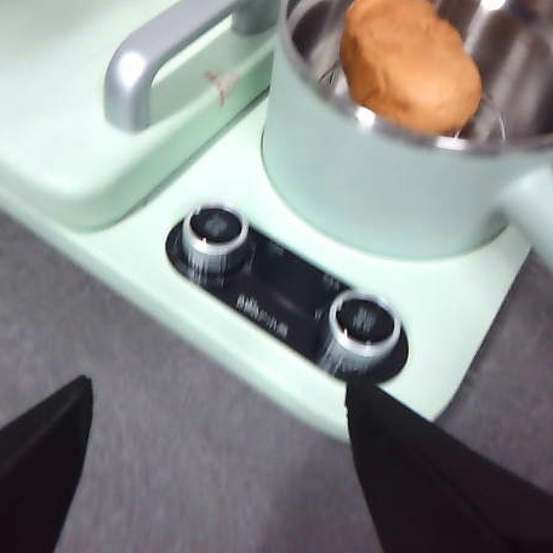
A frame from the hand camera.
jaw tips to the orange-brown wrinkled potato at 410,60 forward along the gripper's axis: 7 in
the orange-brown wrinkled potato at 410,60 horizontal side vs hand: right
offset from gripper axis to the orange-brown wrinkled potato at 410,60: right 4 in, up 3 in
